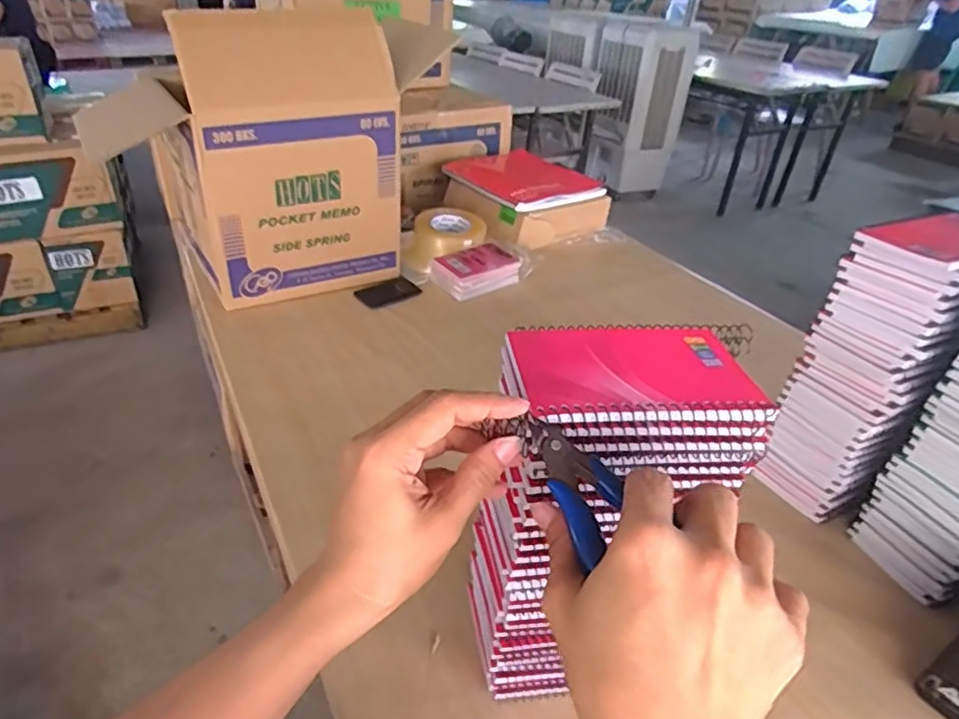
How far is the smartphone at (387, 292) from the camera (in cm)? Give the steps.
Edges: (359, 301), (415, 284)
True span across the line of sight ≈ 9.9 cm
Span in pixels = √((415 − 359)² + (301 − 284)²) = 59 px
Focal length ≈ 610 px
Depth = focal length × true span / span in pixels = 610 × 9.9 / 59 = 102.4 cm
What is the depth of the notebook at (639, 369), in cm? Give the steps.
Edges: (504, 388), (762, 391)
True span across the line of sight ≈ 15.2 cm
Span in pixels = √((762 − 504)² + (391 − 388)²) = 258 px
Depth = focal length × true span / span in pixels = 610 × 15.2 / 258 = 35.9 cm
